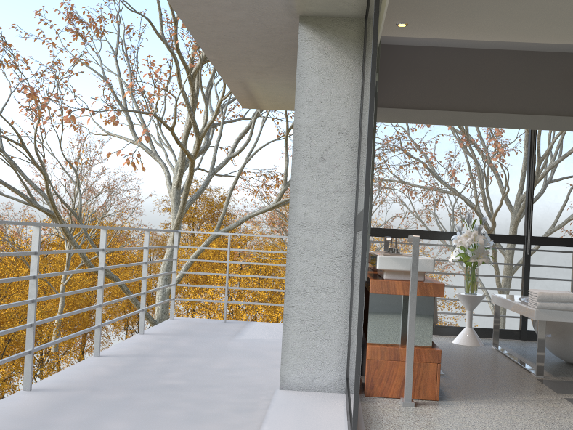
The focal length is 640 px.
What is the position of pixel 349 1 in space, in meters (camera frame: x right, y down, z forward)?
(0.37, -1.23, 3.73)

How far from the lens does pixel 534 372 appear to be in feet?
15.6

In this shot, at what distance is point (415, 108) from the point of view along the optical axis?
21.9 ft

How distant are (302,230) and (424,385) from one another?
1.19 meters

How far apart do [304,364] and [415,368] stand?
67cm

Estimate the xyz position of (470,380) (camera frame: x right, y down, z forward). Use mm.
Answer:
(1293, 1163, 4458)

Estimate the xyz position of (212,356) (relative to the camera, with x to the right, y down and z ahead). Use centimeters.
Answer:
(-56, 108, 492)

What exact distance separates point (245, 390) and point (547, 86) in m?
4.66

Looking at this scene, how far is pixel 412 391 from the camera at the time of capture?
3.83m

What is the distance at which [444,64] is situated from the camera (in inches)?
263

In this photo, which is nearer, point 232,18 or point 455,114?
point 232,18

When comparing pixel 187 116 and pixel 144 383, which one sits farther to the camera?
pixel 187 116

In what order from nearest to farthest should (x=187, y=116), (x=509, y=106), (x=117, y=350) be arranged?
(x=117, y=350) → (x=509, y=106) → (x=187, y=116)

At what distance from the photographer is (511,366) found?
5.05 metres

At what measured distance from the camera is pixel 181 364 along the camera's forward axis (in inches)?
180

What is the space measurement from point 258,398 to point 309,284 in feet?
2.43

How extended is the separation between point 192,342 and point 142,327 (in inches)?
22.7

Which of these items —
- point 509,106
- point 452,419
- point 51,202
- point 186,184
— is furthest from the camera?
point 186,184

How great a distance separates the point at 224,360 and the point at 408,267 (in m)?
1.67

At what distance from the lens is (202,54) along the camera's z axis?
16.1 metres

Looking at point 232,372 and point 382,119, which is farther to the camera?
point 382,119

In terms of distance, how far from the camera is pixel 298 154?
3.98 metres

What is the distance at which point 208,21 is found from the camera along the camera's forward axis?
425cm
